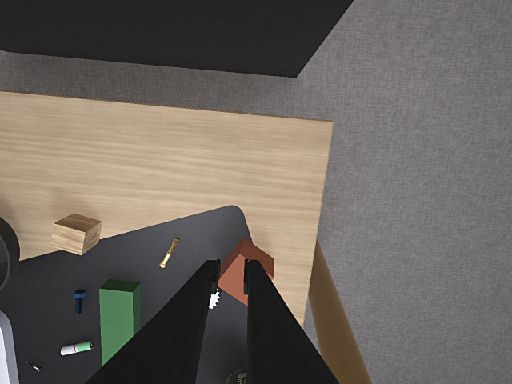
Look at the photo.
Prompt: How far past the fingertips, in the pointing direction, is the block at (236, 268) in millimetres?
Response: 155

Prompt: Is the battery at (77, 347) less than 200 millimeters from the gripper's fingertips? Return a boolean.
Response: False

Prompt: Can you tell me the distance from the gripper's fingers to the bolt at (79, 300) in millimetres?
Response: 337

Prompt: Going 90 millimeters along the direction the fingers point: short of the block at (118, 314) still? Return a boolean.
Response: True

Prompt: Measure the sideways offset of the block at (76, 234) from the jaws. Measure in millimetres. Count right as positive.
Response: -188

